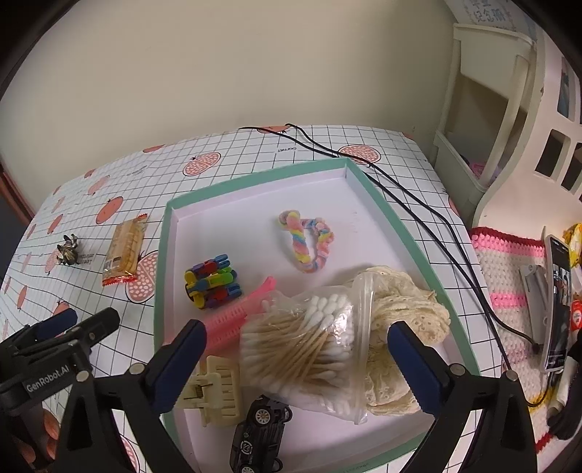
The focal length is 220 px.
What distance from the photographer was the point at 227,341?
150mm

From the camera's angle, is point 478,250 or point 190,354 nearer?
point 190,354

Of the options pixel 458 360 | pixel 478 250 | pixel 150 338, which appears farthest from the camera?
pixel 478 250

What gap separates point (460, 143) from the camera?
1.199 ft

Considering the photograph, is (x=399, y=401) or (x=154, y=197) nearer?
(x=399, y=401)

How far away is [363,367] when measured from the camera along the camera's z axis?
11.3 centimetres

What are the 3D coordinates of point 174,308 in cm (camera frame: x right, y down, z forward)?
(-11.3, 4.9, 18.5)

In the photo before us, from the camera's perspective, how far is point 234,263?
209 millimetres

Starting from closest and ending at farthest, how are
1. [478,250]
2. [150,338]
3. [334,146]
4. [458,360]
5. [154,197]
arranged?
[458,360] → [150,338] → [478,250] → [154,197] → [334,146]

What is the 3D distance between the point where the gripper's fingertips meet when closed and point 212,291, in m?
0.076

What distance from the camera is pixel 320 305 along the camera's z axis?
12.1cm

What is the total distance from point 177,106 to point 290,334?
0.523 meters

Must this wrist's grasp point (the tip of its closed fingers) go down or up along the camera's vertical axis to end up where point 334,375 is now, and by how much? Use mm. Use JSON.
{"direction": "down", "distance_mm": 30}

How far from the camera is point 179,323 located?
177mm

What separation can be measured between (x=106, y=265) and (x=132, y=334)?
0.090 meters

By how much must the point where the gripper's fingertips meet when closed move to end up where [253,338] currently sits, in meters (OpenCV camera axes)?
(-0.027, 0.015, 0.003)

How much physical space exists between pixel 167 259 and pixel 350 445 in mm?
234

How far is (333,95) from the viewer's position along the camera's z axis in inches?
14.11

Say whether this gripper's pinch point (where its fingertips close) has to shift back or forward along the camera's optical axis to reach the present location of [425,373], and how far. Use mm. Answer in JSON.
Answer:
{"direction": "back", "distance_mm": 64}

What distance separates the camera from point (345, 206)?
0.244 m

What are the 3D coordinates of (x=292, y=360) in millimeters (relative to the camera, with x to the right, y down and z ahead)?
(-1, 59, 118)

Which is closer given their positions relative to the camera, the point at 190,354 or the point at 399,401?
the point at 190,354

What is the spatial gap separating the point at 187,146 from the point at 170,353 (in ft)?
1.429

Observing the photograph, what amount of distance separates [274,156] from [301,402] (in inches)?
12.55

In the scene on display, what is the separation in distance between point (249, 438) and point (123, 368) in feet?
0.490

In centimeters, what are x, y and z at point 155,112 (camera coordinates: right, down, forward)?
(-33.1, -34.1, 37.0)

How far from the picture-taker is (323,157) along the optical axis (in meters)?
0.309
